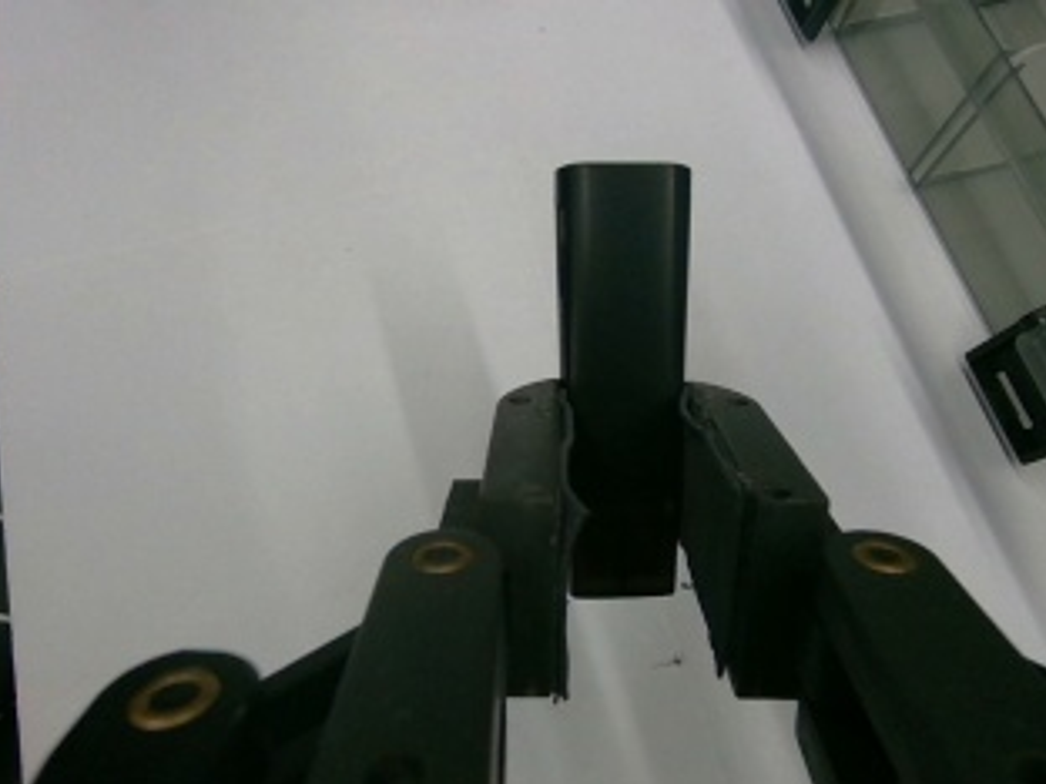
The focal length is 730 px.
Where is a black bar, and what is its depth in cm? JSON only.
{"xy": [625, 202], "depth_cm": 8.7}
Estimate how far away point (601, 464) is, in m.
0.096
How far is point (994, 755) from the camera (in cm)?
4.7
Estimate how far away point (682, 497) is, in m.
0.097
